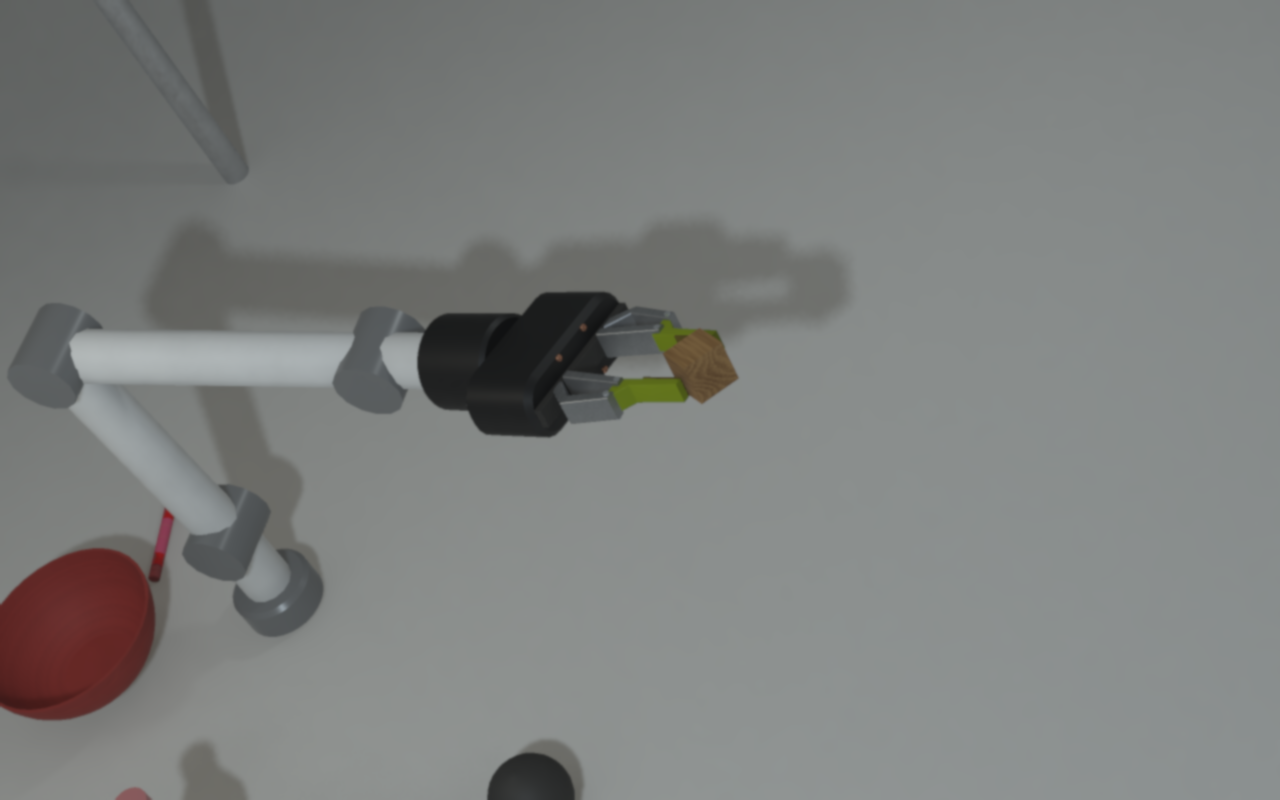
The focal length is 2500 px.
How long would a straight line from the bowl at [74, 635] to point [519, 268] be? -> 1.7 ft.
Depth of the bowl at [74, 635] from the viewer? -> 7.3 ft.
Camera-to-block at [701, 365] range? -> 5.5 ft.
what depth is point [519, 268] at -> 7.6 ft.
